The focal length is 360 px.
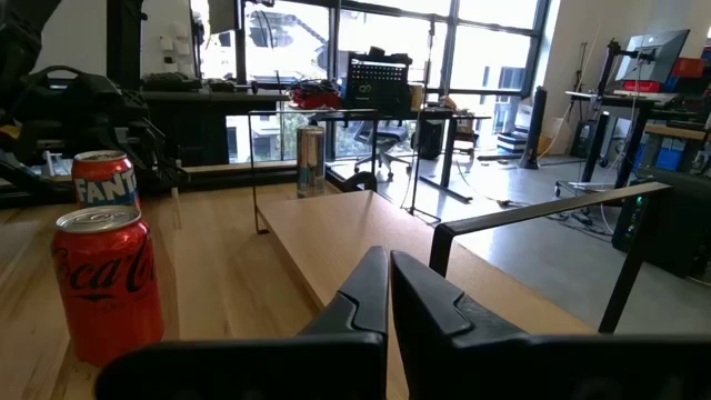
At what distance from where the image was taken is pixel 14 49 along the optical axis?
440 mm

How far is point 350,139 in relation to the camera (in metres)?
4.183

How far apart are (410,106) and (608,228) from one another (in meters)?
1.961

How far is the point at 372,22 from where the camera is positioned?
398.9 cm

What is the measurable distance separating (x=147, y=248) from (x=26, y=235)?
14.32 inches

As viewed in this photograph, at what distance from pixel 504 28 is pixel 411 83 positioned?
262.0 cm

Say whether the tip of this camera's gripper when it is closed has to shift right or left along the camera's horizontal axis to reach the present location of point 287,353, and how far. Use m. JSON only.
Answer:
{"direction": "left", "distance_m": 0.018}

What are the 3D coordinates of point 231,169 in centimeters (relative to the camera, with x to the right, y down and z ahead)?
(-29.3, -7.3, 80.9)

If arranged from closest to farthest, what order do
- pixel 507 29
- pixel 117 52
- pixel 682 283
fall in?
pixel 117 52 → pixel 682 283 → pixel 507 29

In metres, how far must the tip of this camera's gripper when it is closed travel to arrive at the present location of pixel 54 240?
0.283

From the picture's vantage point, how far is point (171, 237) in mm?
523

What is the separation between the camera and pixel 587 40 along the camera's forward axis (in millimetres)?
4913

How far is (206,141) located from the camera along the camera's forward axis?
3176 mm

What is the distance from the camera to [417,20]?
13.744 ft

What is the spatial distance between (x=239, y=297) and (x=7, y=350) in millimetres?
194

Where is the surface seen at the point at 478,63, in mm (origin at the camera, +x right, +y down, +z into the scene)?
(1529, -1820, 4735)

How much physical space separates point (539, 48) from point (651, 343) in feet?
19.335

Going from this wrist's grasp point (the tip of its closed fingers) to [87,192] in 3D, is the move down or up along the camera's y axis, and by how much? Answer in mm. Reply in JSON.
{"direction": "up", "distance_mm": 28}

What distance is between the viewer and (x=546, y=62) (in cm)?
485.8

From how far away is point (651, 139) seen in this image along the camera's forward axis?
9.606 feet

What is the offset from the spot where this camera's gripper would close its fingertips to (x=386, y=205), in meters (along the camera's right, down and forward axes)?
(0.028, -0.014, 0.471)

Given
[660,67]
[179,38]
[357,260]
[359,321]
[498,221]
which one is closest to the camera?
[359,321]

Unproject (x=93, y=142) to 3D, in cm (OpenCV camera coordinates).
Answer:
(-36.1, -8.0, 48.0)

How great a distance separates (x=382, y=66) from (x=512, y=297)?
2.449m

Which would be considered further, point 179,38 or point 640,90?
point 640,90

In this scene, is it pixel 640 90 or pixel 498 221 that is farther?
pixel 640 90

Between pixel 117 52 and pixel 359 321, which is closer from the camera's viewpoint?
pixel 359 321
